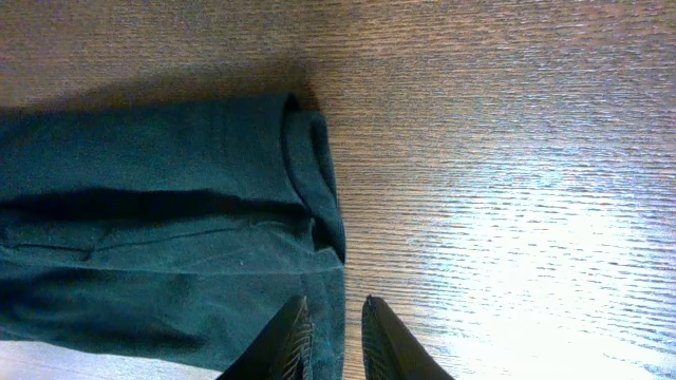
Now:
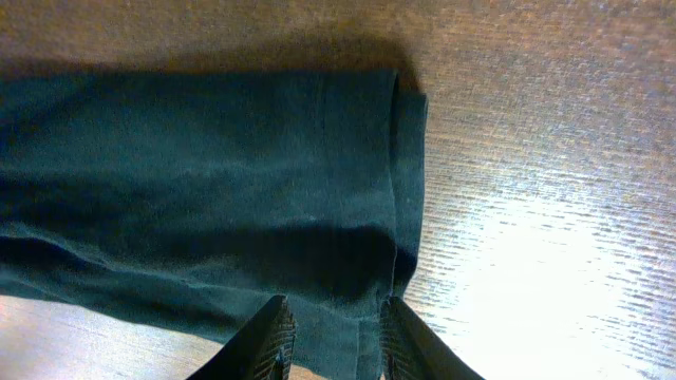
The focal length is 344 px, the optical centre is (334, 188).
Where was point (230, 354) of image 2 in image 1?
on the gripper
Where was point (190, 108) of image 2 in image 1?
[100, 144]
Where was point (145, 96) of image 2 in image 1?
[60, 138]
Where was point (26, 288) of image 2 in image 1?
out of view
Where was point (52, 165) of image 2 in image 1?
out of view
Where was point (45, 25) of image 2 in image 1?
out of view
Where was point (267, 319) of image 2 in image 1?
on the gripper
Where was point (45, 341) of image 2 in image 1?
out of view
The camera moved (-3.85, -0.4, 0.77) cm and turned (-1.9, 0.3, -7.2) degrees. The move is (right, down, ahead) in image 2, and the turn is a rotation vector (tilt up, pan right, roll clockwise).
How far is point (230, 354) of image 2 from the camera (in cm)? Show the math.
Match in image 1: it moves with the camera, so can't triangulate
Depth by eye ≈ 6.1 cm
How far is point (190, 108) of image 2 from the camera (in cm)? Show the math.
Match in image 1: (100, 144)
Lens distortion: small
Without the rotation = (100, 144) rotated by (1.9, -0.3, 7.2) degrees = (104, 103)
Disparity in x = 104 − 190 = -86 px
Pixels from centre = 104 − 334 = -230 px
Depth = (focal length × move right − pixels from centre × move ahead) ÷ disparity = (344 × (-3.85) − (-230) × 0.77) ÷ (-86) = (-1324.4 − (-177.1)) ÷ (-86) = -1147.3 ÷ (-86) = 13.3 cm
